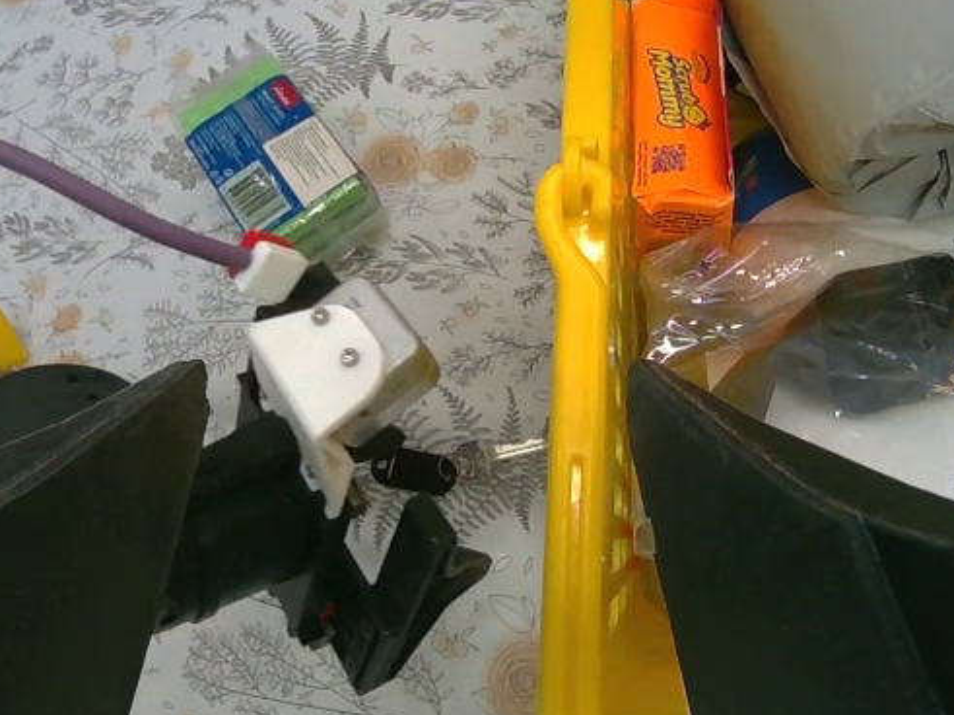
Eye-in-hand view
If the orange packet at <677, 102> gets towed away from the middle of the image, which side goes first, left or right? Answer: Right.
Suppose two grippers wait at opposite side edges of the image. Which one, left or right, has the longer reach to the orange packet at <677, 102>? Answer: Left.
